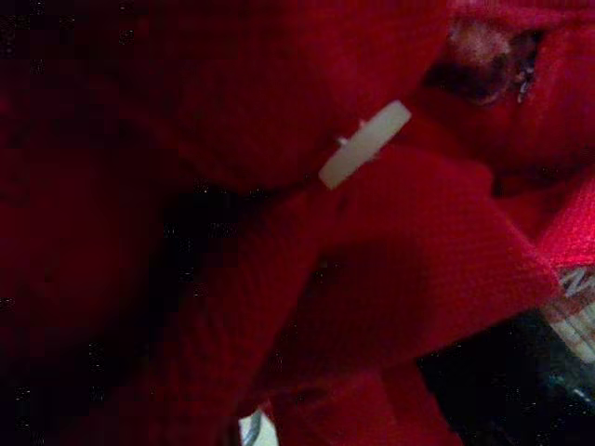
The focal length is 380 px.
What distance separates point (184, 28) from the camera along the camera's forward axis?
0.246ft

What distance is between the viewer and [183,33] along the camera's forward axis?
0.245ft

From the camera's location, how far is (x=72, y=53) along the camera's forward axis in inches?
2.91

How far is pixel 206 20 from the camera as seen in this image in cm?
7.6

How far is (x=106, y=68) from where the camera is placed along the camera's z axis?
74 millimetres

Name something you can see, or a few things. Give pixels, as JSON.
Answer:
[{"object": "hanger", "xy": [364, 143]}]

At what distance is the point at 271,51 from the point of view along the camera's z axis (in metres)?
0.08
